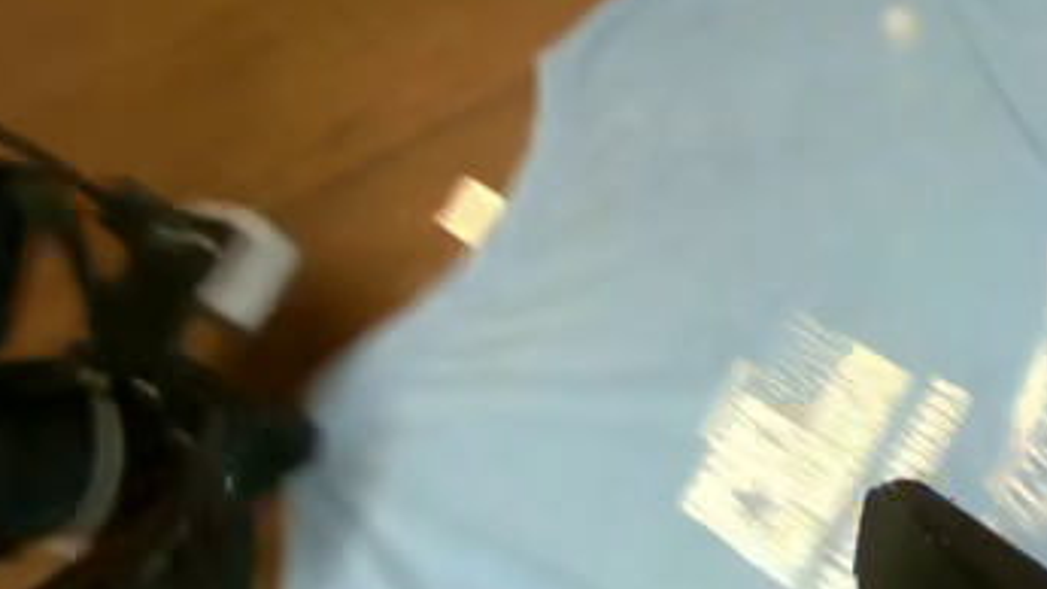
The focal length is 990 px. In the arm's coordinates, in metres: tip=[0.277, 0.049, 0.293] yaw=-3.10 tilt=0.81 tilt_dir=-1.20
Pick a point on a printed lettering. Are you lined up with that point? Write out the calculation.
Printed lettering: at (805, 447)
Where the gripper would land if lowered straight down: (820, 514)
Gap right in the image ≈ -0.004 m
Gap up in the image ≈ 0.024 m
Image right, in the arm's axes = (cos(yaw), sin(yaw)) = (cos(-3.10), sin(-3.10)) = (-0.999, -0.042)
Image up, in the arm's axes = (-sin(yaw), cos(yaw)) = (0.042, -0.999)
Move = gap right * image right + gap up * image up = -0.004 * (-0.999, -0.042) + 0.024 * (0.042, -0.999) = (0.005, -0.024) m
Target = tip + move = (0.277, 0.049) + (0.005, -0.024) = (0.282, 0.025) m
Length of the move = sqrt(0.005^2 + (-0.024)^2) = 0.025 m
Lined up (within 0.02 m)? 0.025 >= 0.02, so no
